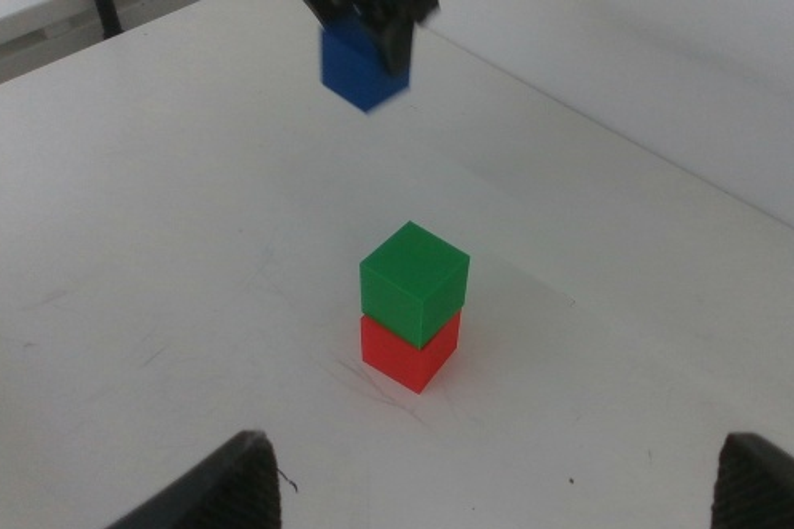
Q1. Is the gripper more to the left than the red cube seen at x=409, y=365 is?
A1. no

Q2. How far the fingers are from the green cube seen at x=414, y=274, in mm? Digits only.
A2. 328

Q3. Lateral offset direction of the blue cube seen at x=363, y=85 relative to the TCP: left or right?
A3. left

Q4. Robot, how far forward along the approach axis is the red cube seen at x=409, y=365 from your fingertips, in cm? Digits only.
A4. 34.8

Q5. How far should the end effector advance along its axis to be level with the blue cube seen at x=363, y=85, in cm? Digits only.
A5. 43.9

